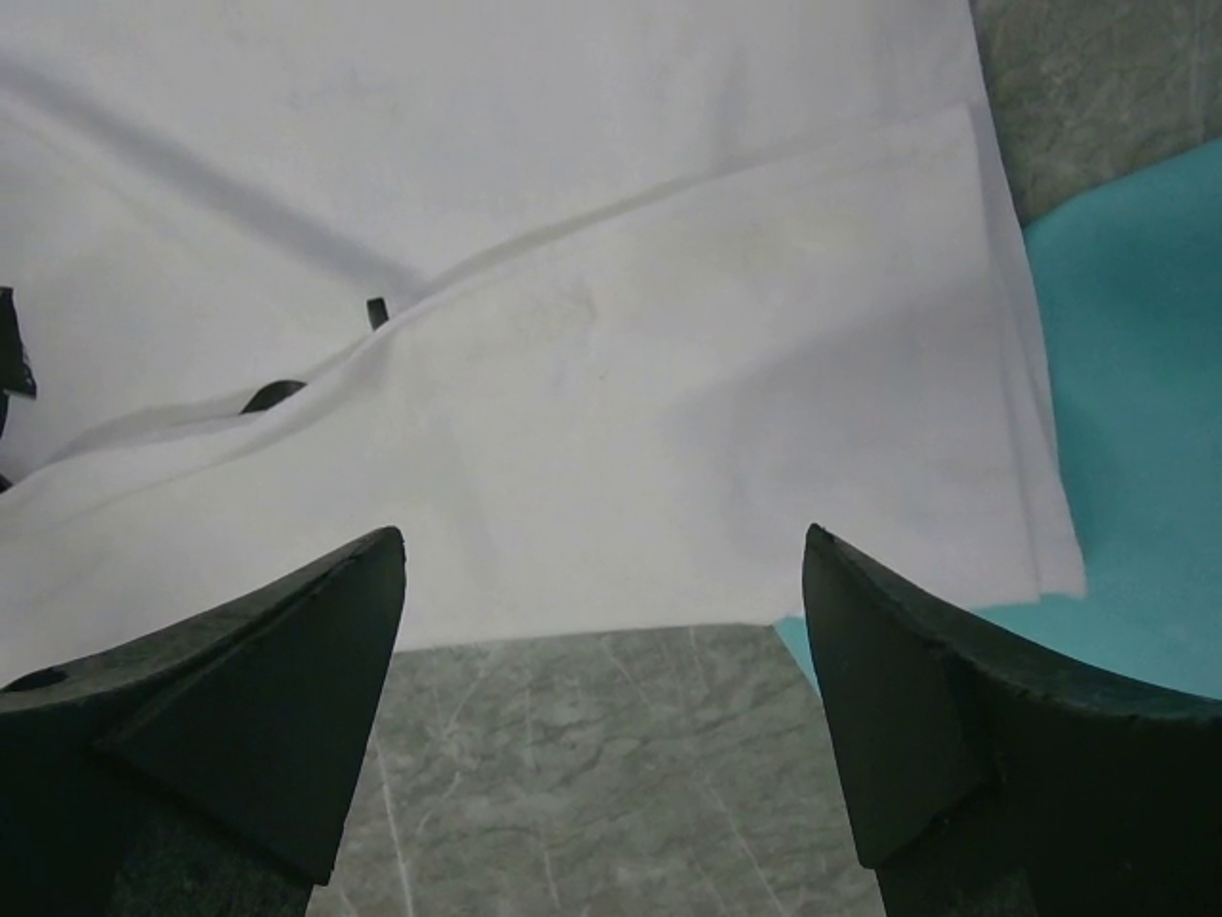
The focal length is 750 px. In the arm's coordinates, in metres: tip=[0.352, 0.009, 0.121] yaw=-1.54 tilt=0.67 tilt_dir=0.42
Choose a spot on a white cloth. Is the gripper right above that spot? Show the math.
White cloth: at (655, 363)
Going straight down, the gripper lands at: (707, 427)
Gap right in the picture ≈ -0.017 m
Gap up in the picture ≈ 0.021 m
Picture right, in the arm's axes = (cos(yaw), sin(yaw)) = (cos(-1.54), sin(-1.54)) = (0.031, -1.000)
Picture up, in the arm's axes = (-sin(yaw), cos(yaw)) = (1.000, 0.031)
Move = gap right · picture right + gap up · picture up = -0.017 · (0.031, -1.000) + 0.021 · (1.000, 0.031) = (0.020, 0.018) m
New position = tip + move = (0.352, 0.009) + (0.020, 0.018) = (0.372, 0.027) m
Distance to move = √(0.020² + 0.018²) = 0.027 m
Lined up (within 0.02 m)? 0.027 ≥ 0.02, so no
